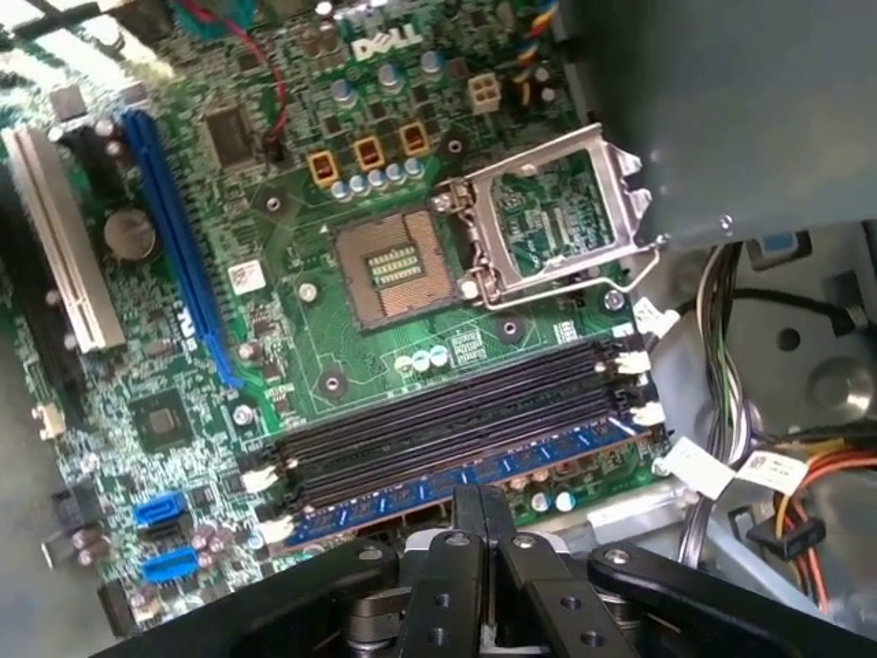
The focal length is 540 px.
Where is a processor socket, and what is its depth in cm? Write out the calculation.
Position in the image: (398, 269)
Endpoints: (379, 220), (410, 317)
Size in pixels = √((410 − 379)² + (317 − 220)²) = 102 px
Actual size ≈ 4.0 cm
Depth = focal length × actual size / size in pixels = 540 × 4.0 / 102 = 21.2 cm
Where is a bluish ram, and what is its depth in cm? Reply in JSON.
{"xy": [478, 473], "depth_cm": 19.8}
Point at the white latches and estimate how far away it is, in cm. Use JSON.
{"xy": [641, 411], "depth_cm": 20.6}
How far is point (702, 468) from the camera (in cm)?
19.5
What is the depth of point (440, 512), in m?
0.201
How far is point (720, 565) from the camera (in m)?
0.221
